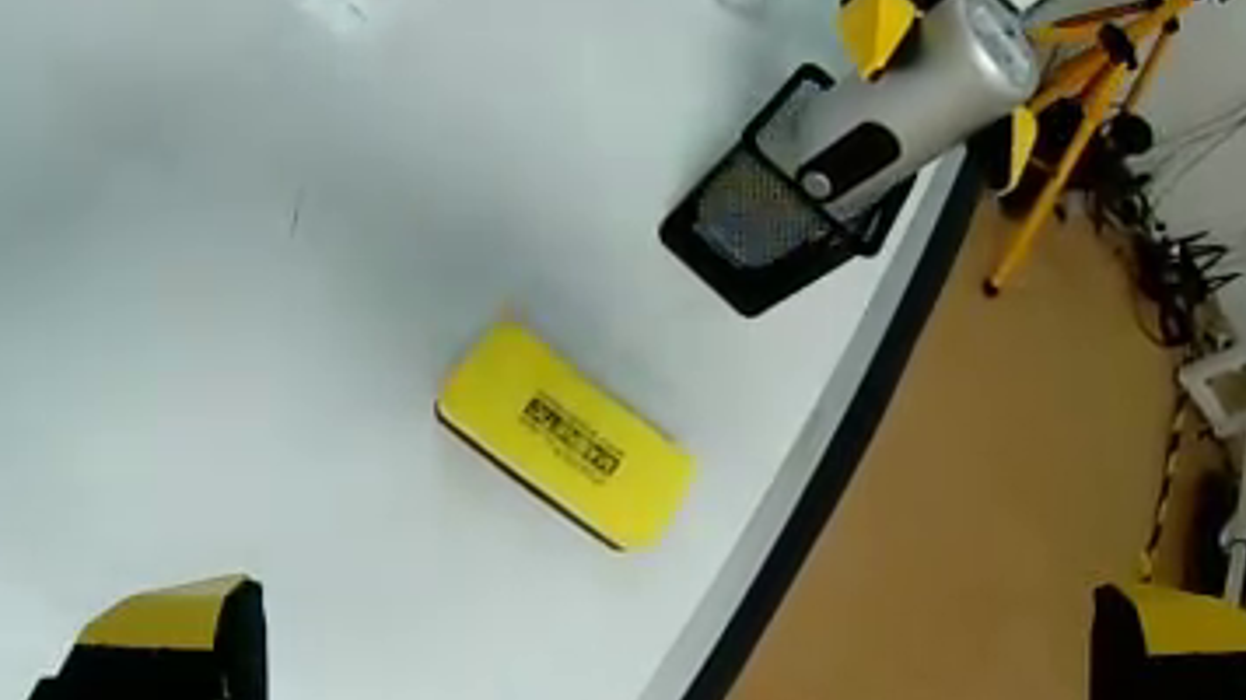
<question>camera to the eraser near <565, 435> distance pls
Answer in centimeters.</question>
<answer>29.8 centimeters</answer>
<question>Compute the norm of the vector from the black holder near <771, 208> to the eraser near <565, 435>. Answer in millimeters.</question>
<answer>135 millimeters</answer>
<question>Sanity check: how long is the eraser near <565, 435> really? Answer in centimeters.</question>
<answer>11.3 centimeters</answer>
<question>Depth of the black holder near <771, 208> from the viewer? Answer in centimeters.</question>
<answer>32.9 centimeters</answer>
